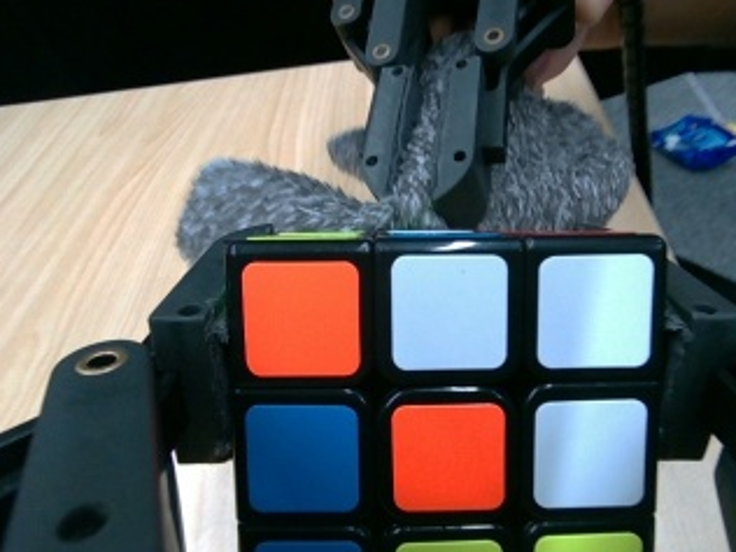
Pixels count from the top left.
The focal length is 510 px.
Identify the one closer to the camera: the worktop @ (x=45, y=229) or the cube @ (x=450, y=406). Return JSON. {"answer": "cube"}
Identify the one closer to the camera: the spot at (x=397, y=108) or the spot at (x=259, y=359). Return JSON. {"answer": "spot at (x=259, y=359)"}
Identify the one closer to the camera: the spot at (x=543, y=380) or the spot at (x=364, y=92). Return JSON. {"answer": "spot at (x=543, y=380)"}
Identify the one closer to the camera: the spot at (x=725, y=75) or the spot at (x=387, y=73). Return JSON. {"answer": "spot at (x=387, y=73)"}
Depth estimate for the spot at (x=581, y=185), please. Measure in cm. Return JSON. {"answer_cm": 14.7}
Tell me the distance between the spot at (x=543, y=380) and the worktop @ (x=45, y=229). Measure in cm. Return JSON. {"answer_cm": 39.2}
